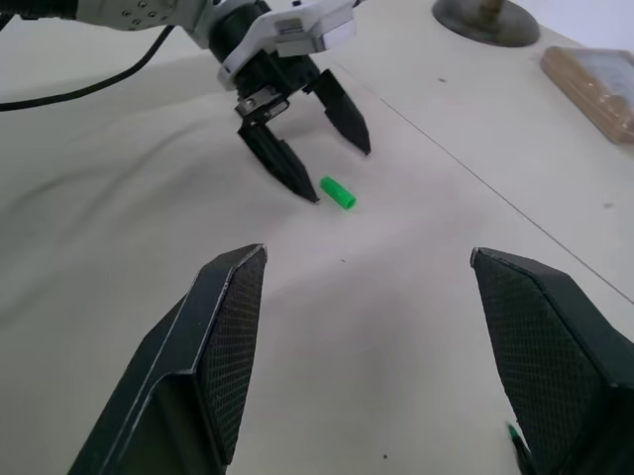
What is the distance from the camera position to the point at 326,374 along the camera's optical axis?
21.4cm

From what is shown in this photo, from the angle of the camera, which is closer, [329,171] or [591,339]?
[591,339]

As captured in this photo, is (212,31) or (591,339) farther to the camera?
(212,31)

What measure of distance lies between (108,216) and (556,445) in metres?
0.295

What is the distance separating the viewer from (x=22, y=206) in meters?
0.282

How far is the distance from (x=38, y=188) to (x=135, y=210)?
0.256ft

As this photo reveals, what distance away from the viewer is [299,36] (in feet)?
0.780

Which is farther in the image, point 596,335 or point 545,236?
point 545,236

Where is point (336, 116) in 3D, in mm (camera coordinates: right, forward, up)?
(20, 324, 101)

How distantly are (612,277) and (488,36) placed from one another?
38.3 cm

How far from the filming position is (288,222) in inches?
11.62

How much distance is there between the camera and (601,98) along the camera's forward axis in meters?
0.421

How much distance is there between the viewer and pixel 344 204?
30.6 cm

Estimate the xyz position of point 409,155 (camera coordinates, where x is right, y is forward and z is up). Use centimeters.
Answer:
(9.2, 36.9, 7.7)

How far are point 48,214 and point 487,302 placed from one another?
30.0 centimetres

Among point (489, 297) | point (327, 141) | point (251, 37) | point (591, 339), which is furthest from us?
point (327, 141)

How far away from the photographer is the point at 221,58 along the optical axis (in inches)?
11.44

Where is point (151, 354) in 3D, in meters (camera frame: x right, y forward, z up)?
(-0.025, 0.061, -0.018)

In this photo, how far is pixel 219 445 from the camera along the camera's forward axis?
66 mm

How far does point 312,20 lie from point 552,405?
228mm

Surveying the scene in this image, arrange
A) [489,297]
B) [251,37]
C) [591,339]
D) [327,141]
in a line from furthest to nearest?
[327,141] → [251,37] → [489,297] → [591,339]

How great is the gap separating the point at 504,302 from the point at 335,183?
9.39 inches

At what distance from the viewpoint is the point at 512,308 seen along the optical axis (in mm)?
81
